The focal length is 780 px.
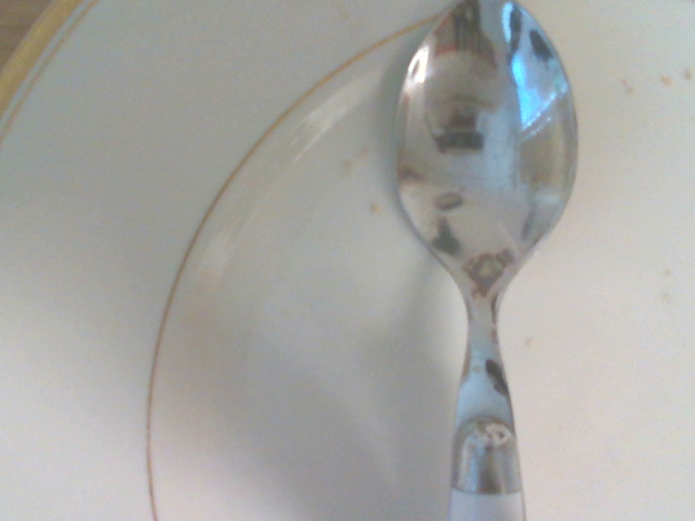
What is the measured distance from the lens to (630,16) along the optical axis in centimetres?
15.3

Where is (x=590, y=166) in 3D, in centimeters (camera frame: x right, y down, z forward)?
(4.7, -1.8, 15.4)

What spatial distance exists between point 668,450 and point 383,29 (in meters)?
0.097

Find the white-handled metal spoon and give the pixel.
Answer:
(485, 132)

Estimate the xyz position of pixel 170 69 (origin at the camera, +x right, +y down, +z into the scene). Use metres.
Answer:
(-0.033, -0.036, 0.145)

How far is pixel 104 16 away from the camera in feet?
0.472

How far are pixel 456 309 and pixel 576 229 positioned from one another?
2.8cm

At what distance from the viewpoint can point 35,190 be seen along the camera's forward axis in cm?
14.3

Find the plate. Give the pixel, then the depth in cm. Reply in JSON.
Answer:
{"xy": [295, 339], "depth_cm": 15.2}

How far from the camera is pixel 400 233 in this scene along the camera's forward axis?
0.154m

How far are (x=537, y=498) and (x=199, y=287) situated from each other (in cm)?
7.6

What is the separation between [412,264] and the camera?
0.505 feet

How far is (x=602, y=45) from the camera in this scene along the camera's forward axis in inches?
6.03

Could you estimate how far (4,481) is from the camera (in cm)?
14.0

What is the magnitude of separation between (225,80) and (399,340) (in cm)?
6.0

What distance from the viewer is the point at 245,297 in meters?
0.150
